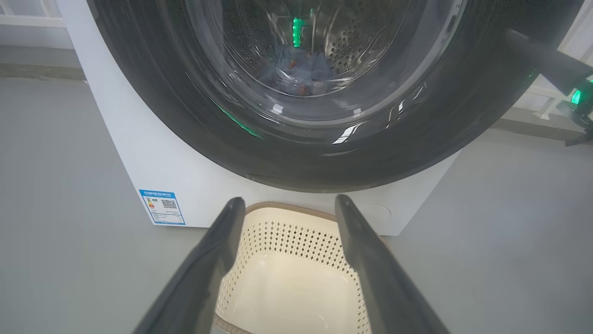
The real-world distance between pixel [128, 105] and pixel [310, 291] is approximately 451 millimetres.
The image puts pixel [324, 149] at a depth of 337 millimetres.
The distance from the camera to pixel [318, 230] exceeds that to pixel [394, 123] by 129 millimetres.
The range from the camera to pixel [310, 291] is 446 millimetres.
